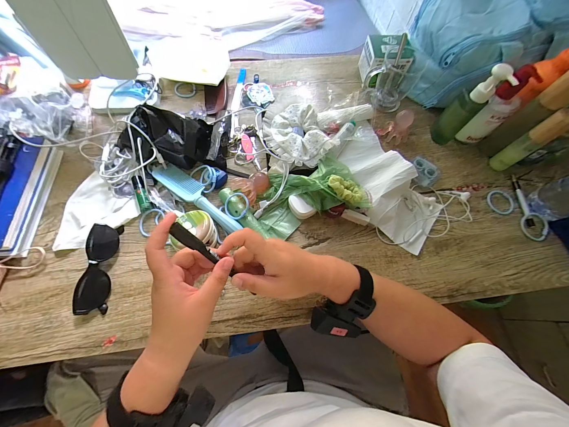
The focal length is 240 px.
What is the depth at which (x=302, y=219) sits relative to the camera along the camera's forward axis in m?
0.428

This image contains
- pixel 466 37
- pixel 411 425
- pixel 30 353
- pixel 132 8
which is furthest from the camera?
pixel 132 8

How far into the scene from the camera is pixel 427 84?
1.656 ft

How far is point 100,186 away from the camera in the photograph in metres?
0.443

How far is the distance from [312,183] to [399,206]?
0.175 m

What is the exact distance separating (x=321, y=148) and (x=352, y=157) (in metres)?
0.091

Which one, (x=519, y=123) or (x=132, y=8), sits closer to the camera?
(x=519, y=123)

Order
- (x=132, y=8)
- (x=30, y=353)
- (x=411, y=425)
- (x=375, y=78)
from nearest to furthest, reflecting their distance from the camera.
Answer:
(x=411, y=425)
(x=30, y=353)
(x=375, y=78)
(x=132, y=8)

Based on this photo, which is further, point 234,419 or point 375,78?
point 375,78

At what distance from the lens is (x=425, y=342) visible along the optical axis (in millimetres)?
320

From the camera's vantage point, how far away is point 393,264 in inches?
16.44

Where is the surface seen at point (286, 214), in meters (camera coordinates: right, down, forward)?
(0.004, 0.001, 0.441)

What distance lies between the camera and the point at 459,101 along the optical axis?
0.431m

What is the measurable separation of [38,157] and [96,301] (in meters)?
0.288

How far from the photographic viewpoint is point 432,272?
415 millimetres

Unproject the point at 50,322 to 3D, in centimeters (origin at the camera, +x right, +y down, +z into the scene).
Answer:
(-35.3, 16.4, 36.2)

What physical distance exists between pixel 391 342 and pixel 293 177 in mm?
293

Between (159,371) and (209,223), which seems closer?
(159,371)

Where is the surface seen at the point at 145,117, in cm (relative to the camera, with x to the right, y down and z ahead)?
(-24.5, -16.9, 42.2)

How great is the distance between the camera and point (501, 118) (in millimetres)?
443

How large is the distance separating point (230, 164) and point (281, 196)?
0.130m

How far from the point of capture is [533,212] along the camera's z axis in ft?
1.490

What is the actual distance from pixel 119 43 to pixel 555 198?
850 millimetres
